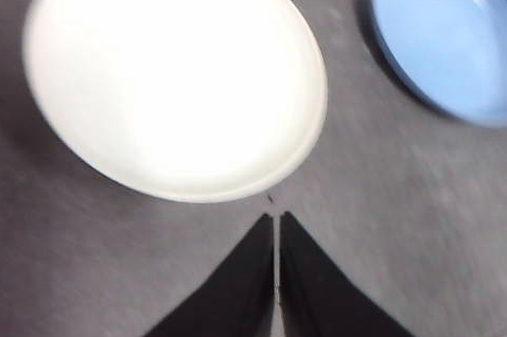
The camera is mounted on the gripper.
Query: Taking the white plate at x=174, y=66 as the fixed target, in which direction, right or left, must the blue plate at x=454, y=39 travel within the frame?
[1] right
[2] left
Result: [2]
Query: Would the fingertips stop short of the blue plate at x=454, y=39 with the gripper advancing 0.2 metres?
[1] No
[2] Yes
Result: [2]
